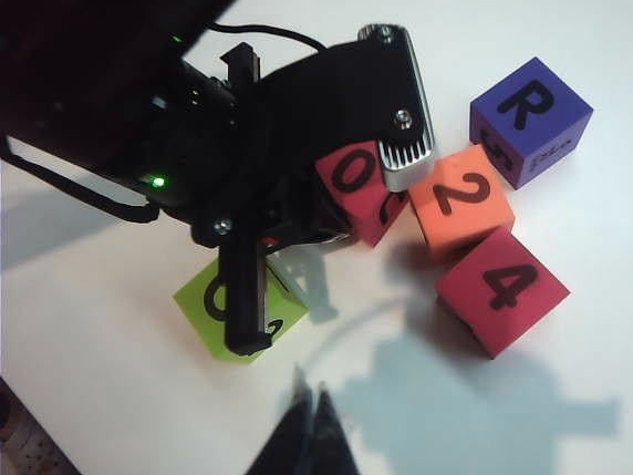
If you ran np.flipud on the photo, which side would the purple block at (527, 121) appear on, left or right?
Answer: right
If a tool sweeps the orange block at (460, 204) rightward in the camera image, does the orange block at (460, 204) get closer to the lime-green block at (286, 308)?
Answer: no
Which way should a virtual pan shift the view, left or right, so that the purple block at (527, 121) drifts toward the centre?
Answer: right
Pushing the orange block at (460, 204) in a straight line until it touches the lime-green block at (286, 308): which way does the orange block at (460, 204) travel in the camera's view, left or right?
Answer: left
